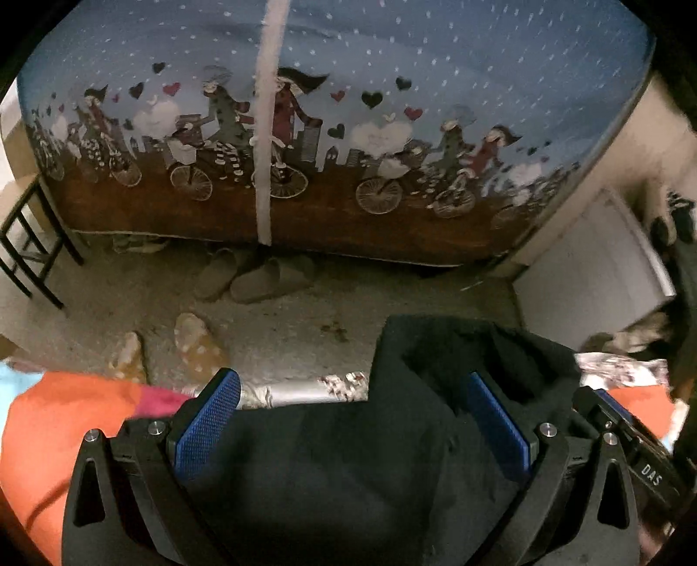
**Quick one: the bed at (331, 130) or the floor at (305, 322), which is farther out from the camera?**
floor

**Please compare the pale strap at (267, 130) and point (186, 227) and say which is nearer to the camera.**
pale strap at (267, 130)

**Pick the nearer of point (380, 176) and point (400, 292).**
point (380, 176)

